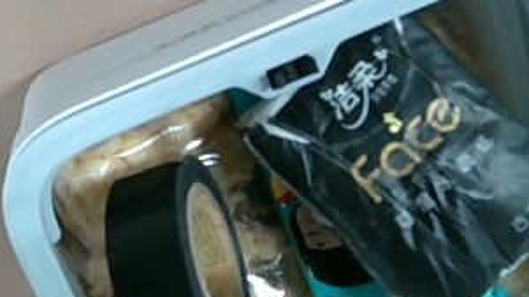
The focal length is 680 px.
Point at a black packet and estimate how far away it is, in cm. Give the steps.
Position in the image: (401, 150)
Edges: (339, 233), (488, 91)
Apparent span = sqrt((488 - 339)^2 + (233 - 91)^2) = 206 px
Real span: about 5.3 cm
Depth = focal length * real span / apparent span = 680 * 5.3 / 206 = 17.5 cm
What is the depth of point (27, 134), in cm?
15.3
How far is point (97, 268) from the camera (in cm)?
17.1
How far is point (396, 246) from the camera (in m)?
0.170
